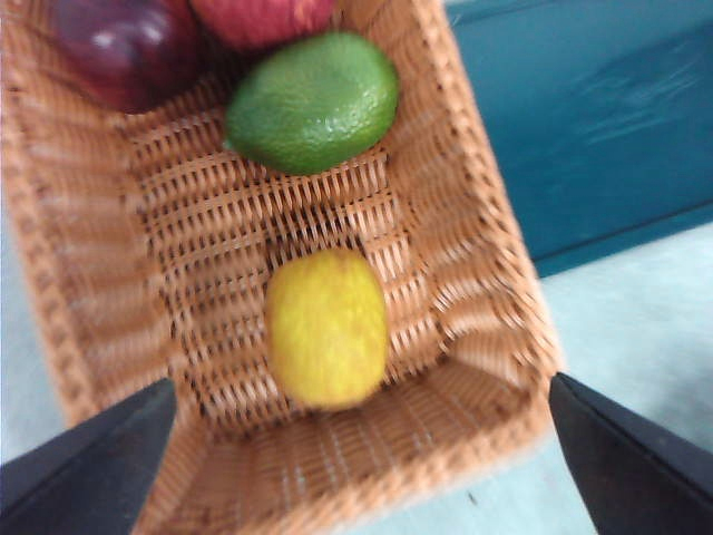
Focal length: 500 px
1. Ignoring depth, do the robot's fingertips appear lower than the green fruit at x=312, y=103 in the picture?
yes
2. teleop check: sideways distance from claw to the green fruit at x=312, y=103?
left 0.9 inches
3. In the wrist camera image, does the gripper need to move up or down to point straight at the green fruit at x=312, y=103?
up
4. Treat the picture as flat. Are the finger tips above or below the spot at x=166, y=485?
above
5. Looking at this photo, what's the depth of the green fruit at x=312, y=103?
roughly 8.4 inches
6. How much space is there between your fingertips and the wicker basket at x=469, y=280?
roughly 4.8 inches
